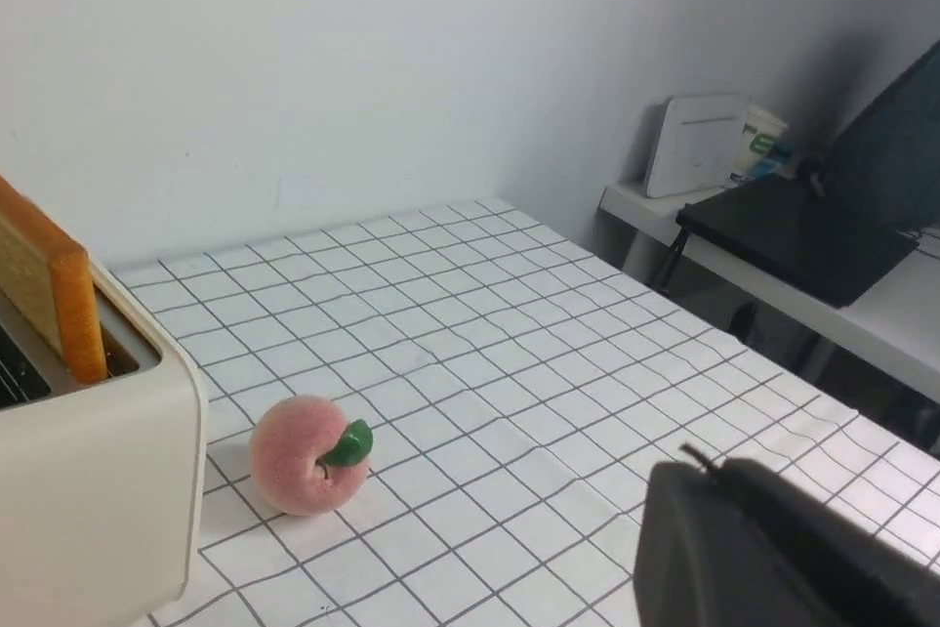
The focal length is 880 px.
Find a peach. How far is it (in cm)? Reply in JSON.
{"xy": [306, 447], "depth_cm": 54.2}
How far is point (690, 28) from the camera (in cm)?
114.7
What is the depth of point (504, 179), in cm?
109.4
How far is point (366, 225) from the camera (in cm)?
96.8
